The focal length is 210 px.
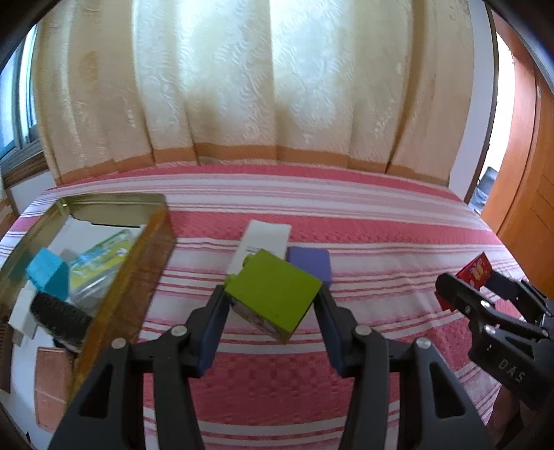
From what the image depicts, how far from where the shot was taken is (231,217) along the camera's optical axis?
25.3 cm

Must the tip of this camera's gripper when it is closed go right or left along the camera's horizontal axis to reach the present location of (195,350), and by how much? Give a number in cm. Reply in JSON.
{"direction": "left", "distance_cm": 2.8}

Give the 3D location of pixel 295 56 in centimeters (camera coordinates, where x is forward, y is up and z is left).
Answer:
(26.3, 31.0, -4.1)

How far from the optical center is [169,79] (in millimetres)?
248

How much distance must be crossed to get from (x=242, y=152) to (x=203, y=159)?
3.26 inches

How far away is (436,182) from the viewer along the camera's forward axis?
17.67 inches

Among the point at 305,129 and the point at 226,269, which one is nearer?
the point at 226,269

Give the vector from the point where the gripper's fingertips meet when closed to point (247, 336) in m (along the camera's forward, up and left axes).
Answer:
(0.011, -0.038, 0.017)

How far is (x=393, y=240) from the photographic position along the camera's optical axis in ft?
0.79

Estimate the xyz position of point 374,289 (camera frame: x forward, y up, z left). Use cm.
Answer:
(18.0, -5.0, -9.8)

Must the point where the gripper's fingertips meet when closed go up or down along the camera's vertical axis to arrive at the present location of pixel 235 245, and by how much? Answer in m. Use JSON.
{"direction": "up", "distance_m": 0.026}

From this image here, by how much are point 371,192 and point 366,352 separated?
332 millimetres

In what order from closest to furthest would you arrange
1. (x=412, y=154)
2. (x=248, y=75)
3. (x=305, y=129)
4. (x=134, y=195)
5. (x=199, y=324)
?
(x=199, y=324) → (x=134, y=195) → (x=248, y=75) → (x=305, y=129) → (x=412, y=154)

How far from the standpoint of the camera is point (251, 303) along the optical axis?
0.09 metres

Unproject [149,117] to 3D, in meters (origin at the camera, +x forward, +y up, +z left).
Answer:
(0.290, 0.217, 0.220)

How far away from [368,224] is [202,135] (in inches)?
13.14

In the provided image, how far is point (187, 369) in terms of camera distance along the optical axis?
6.2cm

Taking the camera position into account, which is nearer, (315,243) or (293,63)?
(315,243)

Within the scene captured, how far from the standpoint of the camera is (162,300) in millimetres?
156

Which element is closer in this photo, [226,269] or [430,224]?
[226,269]

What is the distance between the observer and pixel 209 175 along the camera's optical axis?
345 millimetres

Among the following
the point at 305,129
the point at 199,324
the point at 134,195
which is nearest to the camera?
the point at 199,324

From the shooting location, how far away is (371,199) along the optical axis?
319 millimetres

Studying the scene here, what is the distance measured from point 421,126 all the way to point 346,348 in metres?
0.50

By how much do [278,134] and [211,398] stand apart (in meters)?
0.40

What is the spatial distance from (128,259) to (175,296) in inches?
2.19

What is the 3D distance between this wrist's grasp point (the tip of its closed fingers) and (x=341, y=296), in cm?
7.8
